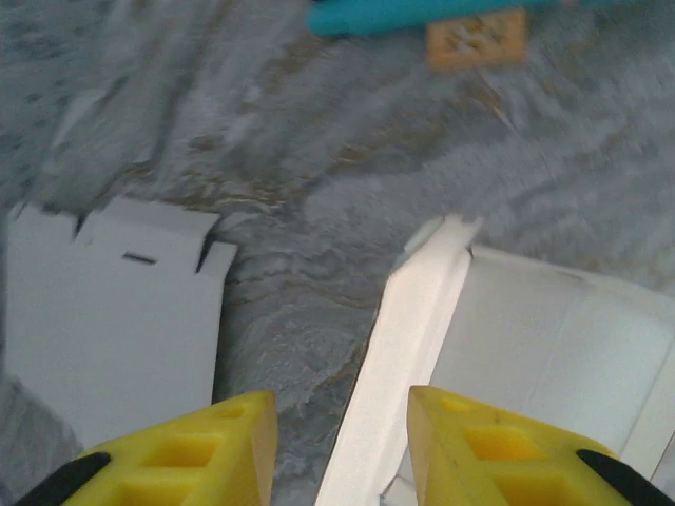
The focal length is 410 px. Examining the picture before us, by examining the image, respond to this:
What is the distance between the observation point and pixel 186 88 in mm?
377

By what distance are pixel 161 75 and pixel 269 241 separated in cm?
19.6

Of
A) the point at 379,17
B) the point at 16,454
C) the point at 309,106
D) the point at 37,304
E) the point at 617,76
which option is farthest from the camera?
the point at 16,454

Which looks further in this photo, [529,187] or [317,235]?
[317,235]

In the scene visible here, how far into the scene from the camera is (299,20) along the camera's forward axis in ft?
1.075

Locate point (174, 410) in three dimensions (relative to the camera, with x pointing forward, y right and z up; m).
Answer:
(0.373, -0.150, -0.143)

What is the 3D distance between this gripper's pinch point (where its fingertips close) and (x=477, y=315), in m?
0.220

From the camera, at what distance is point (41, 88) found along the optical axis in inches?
17.27

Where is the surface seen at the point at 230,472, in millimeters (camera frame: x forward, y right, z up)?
(60, -16, -32)

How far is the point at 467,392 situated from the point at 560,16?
25.8 centimetres

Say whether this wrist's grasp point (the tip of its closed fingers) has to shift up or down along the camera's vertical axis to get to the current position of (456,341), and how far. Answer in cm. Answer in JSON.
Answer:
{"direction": "down", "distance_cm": 2.8}

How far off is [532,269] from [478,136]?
9.7cm

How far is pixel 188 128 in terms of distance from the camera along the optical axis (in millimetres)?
379

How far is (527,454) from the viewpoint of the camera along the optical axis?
0.219 feet

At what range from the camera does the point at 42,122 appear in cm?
46.4

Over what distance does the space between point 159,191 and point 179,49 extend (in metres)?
0.133

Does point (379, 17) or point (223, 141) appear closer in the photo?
point (379, 17)

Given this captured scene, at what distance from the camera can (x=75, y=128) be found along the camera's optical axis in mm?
440

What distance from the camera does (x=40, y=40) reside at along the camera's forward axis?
0.408m

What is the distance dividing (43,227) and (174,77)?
0.734 ft

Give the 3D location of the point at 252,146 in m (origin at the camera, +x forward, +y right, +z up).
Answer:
(0.353, -0.074, 0.092)

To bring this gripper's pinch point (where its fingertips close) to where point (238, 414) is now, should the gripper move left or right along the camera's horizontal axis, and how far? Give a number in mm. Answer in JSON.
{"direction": "left", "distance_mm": 20}

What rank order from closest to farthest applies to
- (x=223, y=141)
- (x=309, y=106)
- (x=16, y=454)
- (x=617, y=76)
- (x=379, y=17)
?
(x=617, y=76), (x=379, y=17), (x=309, y=106), (x=223, y=141), (x=16, y=454)

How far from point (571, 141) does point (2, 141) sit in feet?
1.810

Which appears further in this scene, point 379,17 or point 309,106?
point 309,106

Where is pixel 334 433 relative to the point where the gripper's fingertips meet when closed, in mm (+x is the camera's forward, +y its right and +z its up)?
(249, -4, -115)

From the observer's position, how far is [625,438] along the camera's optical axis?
26.0cm
